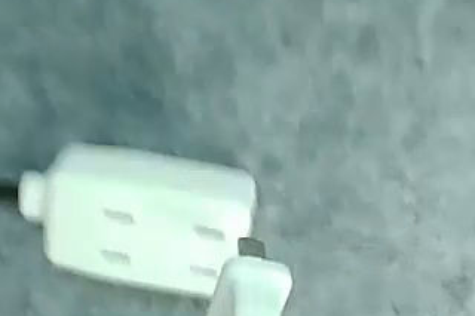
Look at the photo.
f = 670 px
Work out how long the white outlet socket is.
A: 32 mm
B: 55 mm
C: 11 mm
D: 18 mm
B
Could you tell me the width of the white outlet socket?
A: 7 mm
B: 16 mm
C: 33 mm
C
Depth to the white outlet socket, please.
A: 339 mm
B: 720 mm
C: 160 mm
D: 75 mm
C
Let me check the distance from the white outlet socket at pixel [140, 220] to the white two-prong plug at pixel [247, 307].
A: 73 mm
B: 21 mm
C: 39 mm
C
